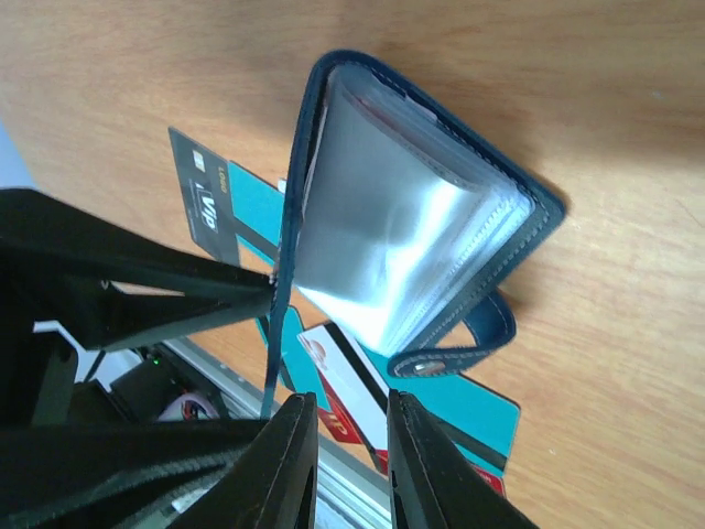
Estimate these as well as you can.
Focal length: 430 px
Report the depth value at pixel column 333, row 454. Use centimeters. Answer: Roughly 33.8cm from the viewpoint.
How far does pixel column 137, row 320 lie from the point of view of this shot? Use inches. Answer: 6.0in from the camera.
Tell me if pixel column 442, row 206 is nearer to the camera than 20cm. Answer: Yes
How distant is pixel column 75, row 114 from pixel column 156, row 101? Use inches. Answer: I get 5.6in.
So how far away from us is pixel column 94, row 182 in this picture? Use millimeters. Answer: About 383mm.
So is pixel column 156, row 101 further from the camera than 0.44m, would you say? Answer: No
